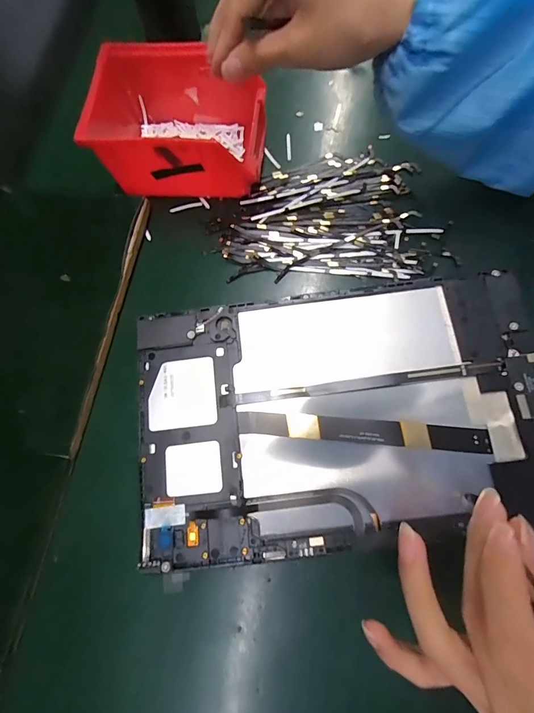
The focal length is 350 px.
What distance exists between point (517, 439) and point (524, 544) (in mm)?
76

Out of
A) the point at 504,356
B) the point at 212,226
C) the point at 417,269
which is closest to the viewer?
the point at 504,356

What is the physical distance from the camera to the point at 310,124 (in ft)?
1.136

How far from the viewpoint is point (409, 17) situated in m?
0.193

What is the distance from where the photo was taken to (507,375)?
0.658ft

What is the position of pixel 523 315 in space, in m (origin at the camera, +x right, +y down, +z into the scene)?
(0.157, -0.025, 0.211)

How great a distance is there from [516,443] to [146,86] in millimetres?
413

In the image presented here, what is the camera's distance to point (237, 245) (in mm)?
314

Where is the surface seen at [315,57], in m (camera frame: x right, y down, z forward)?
(0.031, -0.189, 0.219)

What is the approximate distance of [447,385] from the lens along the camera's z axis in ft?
0.665

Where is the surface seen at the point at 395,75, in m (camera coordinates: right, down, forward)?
(0.079, -0.172, 0.212)

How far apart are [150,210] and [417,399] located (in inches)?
11.27

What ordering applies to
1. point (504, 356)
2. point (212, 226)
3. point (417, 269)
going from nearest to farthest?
point (504, 356)
point (417, 269)
point (212, 226)

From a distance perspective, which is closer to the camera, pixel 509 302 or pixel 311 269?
pixel 509 302

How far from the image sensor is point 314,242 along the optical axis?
0.309m

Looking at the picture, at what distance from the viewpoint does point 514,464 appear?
0.189 metres

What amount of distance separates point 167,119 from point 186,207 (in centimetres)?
10.1

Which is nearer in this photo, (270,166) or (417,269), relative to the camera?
(417,269)

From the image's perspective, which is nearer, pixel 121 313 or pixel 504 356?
pixel 504 356

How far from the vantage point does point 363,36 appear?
20.2cm

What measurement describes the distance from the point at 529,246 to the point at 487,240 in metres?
0.035

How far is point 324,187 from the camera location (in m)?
0.323

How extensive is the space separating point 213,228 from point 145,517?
246mm
